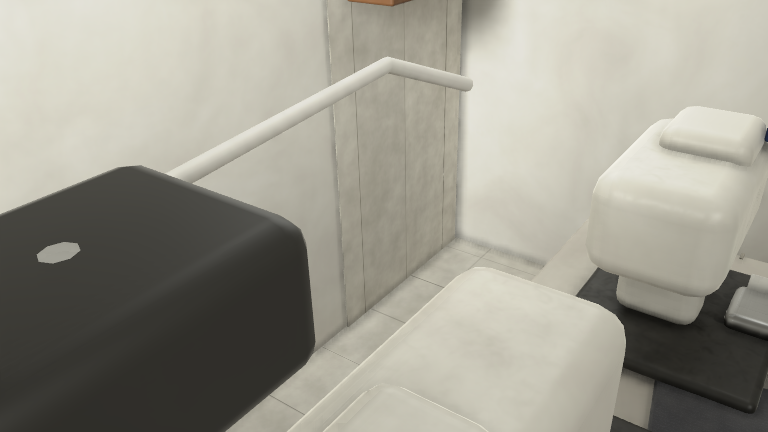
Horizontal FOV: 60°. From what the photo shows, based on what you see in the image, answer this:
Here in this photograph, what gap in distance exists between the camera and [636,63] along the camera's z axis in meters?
2.394

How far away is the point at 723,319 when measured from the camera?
4.357 ft

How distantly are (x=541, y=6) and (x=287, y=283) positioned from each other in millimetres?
2420

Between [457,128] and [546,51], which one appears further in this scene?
[457,128]

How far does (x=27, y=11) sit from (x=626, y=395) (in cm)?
137.8

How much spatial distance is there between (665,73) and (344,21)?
1.157m

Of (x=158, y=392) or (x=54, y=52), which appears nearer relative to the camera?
(x=158, y=392)

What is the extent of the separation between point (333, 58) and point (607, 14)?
1.028 meters

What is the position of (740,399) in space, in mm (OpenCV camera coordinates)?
(613, 316, 1136)

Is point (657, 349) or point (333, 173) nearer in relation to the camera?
point (657, 349)

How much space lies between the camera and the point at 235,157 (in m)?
0.632

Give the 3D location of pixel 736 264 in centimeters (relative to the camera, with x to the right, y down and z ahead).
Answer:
(83.0, 11.4, 155.6)

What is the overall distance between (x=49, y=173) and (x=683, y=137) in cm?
130.8

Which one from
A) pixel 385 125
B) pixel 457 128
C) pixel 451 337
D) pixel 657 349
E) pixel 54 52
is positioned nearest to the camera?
pixel 451 337

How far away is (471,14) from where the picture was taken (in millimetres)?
2703

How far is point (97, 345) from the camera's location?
0.263 metres

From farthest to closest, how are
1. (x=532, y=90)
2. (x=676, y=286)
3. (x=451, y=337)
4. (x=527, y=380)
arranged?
(x=532, y=90) → (x=676, y=286) → (x=451, y=337) → (x=527, y=380)

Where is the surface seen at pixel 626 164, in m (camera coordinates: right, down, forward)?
(0.427, -0.091, 1.162)

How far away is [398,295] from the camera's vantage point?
2815 millimetres

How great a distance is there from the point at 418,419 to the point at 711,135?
84.5cm

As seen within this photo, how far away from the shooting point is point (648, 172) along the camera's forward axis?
1126 millimetres

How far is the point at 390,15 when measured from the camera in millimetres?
2314

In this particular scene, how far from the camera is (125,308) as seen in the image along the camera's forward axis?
27.9 cm
